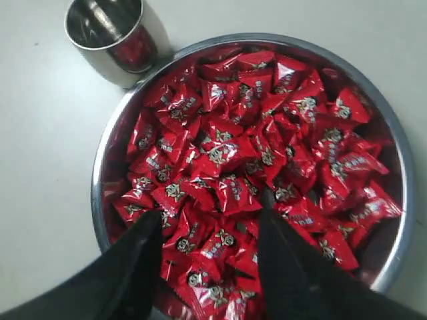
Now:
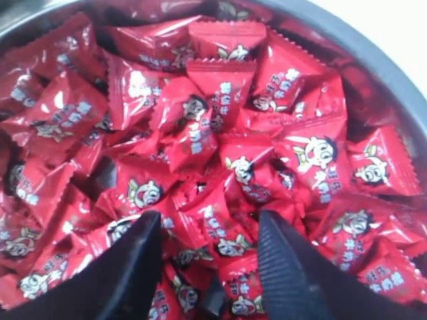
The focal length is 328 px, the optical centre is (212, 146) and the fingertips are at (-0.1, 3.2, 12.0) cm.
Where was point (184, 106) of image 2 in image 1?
[239, 87]
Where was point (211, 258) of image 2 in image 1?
[262, 169]
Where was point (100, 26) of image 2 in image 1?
[197, 65]
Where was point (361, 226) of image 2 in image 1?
[338, 138]
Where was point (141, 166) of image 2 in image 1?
[221, 124]
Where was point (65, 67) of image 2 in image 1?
[183, 83]
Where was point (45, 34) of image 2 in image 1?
[174, 70]
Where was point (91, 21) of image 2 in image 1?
[193, 63]
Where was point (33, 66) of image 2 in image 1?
[170, 84]
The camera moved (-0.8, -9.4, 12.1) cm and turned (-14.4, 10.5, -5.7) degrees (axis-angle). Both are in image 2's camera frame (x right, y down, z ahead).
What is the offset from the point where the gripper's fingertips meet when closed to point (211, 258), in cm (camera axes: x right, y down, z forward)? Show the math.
Same point in image 1: (262, 169)
Lens distortion: small
With the camera's turn undone = (262, 169) rotated by (14.4, -10.5, 5.7) degrees = (203, 88)
Parallax in y = 88 - 258 = -170 px
Pixels from centre = 88 - 146 = -58 px
Depth = (focal length · move down - pixels from centre · move ahead) / parallax = (328 · (-9.4) - (-58) · 12.1) / (-170) = (-3083.2 - (-701.8)) / (-170) = -2381.4 / (-170) = 14.0 cm
Right of the camera = (x - centre x) · depth / focal length = (211 - 212) · 14.0 / 328 = 0.0 cm
Down from the camera = (y - centre y) · depth / focal length = (258 - 146) · 14.0 / 328 = 4.8 cm
From the fingertips = (right, down, depth) - fingertips = (0.0, 4.8, 14.0) - (-0.1, 3.2, 12.0) = (0.1, 1.6, 2.0) cm
Would the fingertips close on that exact spot? no
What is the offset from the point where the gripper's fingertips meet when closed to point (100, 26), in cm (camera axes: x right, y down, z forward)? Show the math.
Same point in image 1: (197, 65)
Lens distortion: small
With the camera's turn undone = (197, 65) rotated by (14.4, -10.5, 5.7) degrees = (144, -38)
Parallax in y = -38 - 26 = -64 px
Pixels from centre = -38 - 146 = -184 px
Depth = (focal length · move down - pixels from centre · move ahead) / parallax = (328 · (-9.4) - (-184) · 12.1) / (-64) = (-3083.2 - (-2226.4)) / (-64) = -856.8 / (-64) = 13.4 cm
Right of the camera = (x - centre x) · depth / focal length = (100 - 212) · 13.4 / 328 = -4.6 cm
Down from the camera = (y - centre y) · depth / focal length = (26 - 146) · 13.4 / 328 = -4.9 cm
From the fingertips = (right, down, depth) - fingertips = (-4.6, -4.9, 13.4) - (-0.1, 3.2, 12.0) = (-4.5, -8.1, 1.4) cm
Would the fingertips close on that exact spot? no
